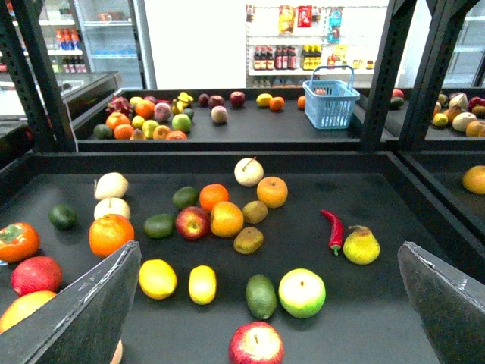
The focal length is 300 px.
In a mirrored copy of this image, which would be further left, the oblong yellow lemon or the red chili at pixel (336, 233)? the red chili
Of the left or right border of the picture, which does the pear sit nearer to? right
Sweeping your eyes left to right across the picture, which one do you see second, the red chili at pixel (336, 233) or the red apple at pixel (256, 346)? the red chili
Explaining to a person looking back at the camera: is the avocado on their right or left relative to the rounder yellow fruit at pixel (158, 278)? left
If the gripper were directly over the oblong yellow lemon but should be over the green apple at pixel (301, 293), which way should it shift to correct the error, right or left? right
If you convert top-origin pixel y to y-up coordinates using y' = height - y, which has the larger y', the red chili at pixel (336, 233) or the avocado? the red chili
